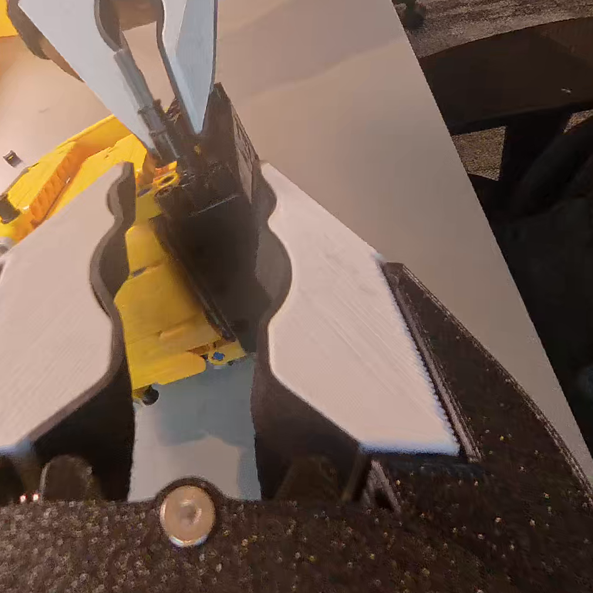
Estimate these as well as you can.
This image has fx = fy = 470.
Prompt: If I'm looking through this camera, how far away is the thin black beam near (148, 103)?
A. 13.0 inches
B. 3.0 inches
C. 4.9 inches
D. 8.0 inches
Response: C. 4.9 inches

Prompt: Estimate how far the grey table near (340, 78) lies from the thin black beam near (148, 103) in the physical scene.
A. 4.8 inches
B. 2.5 inches
C. 1.3 inches
D. 9.3 inches
Response: D. 9.3 inches

Prompt: Depth-wise, the spot at pixel (333, 201) or the grey table near (340, 78): which comes first?
A. the grey table near (340, 78)
B. the spot at pixel (333, 201)
Response: B. the spot at pixel (333, 201)

Prompt: Which of the spot at pixel (108, 47) or the spot at pixel (307, 142) is the shorter distance from the camera?
A. the spot at pixel (307, 142)
B. the spot at pixel (108, 47)
Response: B. the spot at pixel (108, 47)

Prompt: distance the spot at pixel (333, 201) and the spot at pixel (307, 142)
A. 0.4 inches
B. 0.9 inches
C. 2.0 inches
D. 4.2 inches
Response: C. 2.0 inches

Prompt: In terms of distance from the camera, does the spot at pixel (583, 432) exceed the spot at pixel (302, 413)?
A. No
B. Yes
Response: B. Yes

Prompt: Depth estimate for the spot at pixel (391, 394), please.
A. 3.0 inches
B. 1.5 inches
Response: A. 3.0 inches

Prompt: How far does the spot at pixel (523, 431) lie from the point of view of this shot?
A. 0.4 inches
B. 0.8 inches
C. 1.6 inches
D. 3.0 inches
Response: D. 3.0 inches

